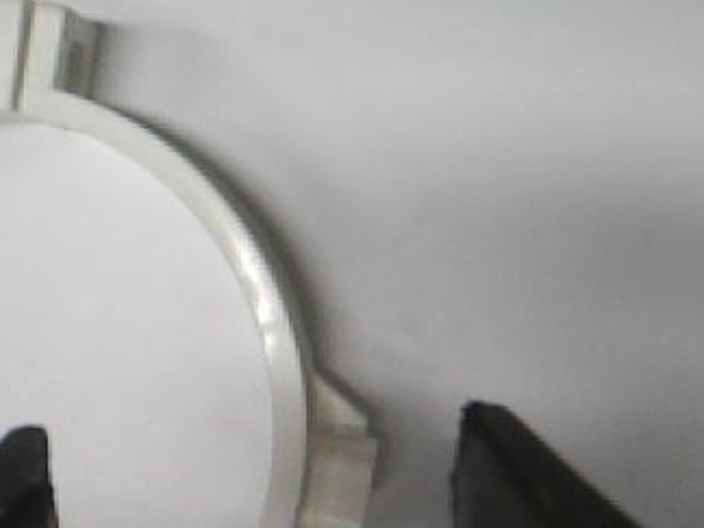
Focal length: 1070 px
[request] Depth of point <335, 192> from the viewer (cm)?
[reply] roughly 20.2 cm
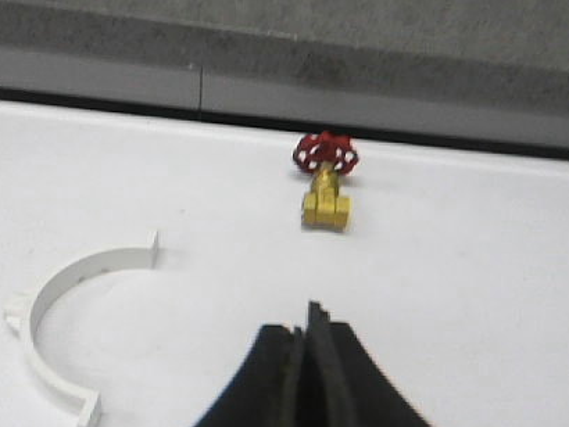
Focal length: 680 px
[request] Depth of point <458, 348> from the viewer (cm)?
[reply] roughly 44.0 cm
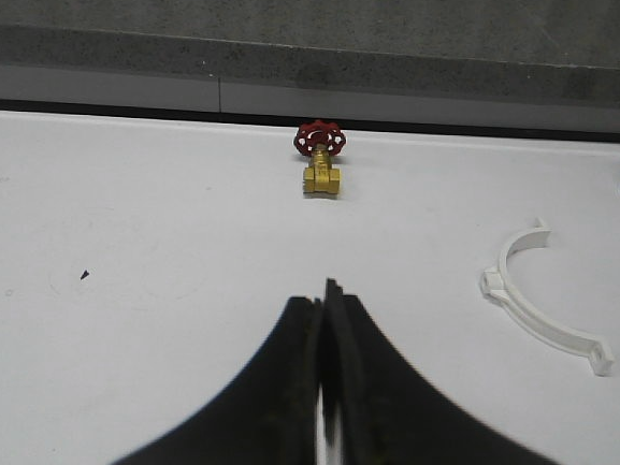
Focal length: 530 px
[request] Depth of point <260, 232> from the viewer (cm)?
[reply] roughly 46.3 cm
